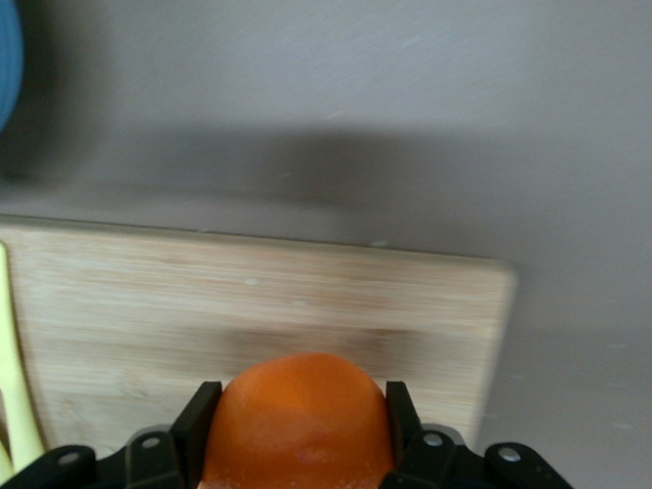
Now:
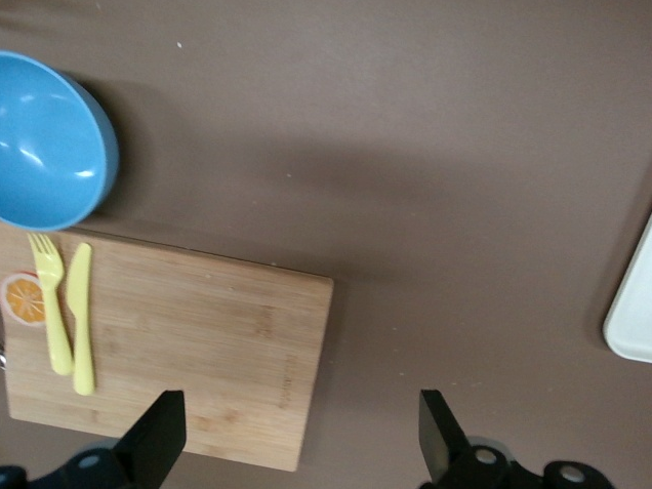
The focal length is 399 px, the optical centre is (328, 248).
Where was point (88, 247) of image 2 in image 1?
[0, 249]
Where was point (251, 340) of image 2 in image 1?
hidden
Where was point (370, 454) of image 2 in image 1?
out of view
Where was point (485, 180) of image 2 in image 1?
out of view
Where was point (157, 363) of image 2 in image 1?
hidden
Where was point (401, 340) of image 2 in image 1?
[636, 366]
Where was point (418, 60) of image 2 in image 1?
out of view
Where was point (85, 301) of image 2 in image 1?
[14, 355]
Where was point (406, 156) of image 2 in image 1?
out of view
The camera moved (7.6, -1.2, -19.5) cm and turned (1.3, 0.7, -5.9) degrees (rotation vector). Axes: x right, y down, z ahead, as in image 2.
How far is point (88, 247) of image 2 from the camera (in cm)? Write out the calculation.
In image 1: (0, 249)
Lens distortion: small
Corrected for the turn = (0, 249) rotated by (-1.3, -0.7, 5.9) degrees = (-7, 224)
Shift in x = -7 - 88 = -95 px
Pixels from centre = -7 - 328 = -335 px
Depth = (focal length * move right - pixels from centre * move ahead) / shift = (399 * 7.6 - (-335) * (-19.5)) / (-95) = (3032.4 - 6532.5) / (-95) = -3500.1 / (-95) = 36.8 cm
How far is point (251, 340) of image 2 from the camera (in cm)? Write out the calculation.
In image 1: hidden, so can't triangulate
Depth ≈ 39.3 cm
